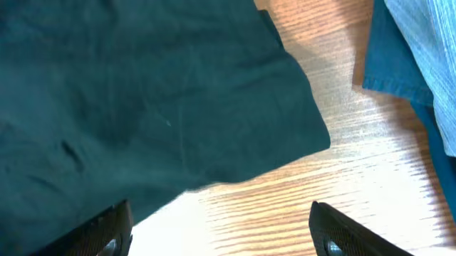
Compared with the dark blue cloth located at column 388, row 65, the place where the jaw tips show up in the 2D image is lower.
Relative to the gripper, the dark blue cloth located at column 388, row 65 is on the right.
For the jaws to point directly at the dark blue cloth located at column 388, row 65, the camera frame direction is up.
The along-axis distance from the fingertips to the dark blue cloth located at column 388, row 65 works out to 11.9 cm.
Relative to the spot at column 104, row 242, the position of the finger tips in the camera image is higher.
